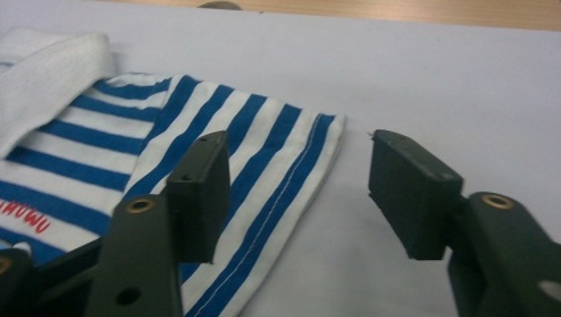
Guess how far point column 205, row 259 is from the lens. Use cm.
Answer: 7.5 centimetres.
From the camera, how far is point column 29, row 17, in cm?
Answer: 21.7 centimetres.
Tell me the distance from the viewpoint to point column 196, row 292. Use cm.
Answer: 10.7 centimetres.
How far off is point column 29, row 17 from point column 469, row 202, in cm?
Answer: 30.1 centimetres.
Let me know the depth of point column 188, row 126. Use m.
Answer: 0.144 metres.
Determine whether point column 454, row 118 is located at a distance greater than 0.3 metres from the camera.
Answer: No.
